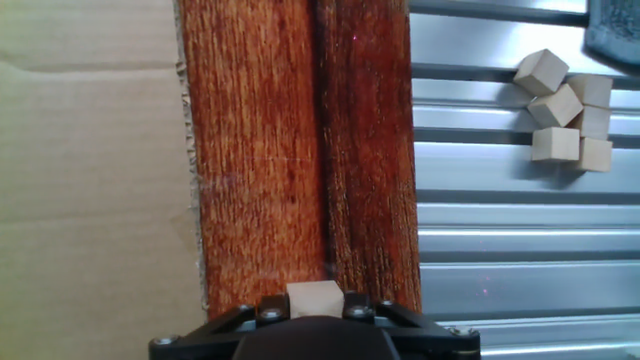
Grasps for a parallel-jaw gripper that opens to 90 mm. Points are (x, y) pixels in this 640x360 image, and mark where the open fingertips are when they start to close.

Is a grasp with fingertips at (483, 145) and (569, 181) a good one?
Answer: No

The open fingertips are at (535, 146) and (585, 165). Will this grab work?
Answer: No

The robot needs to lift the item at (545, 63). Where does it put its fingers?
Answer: [[553, 183], [560, 50]]

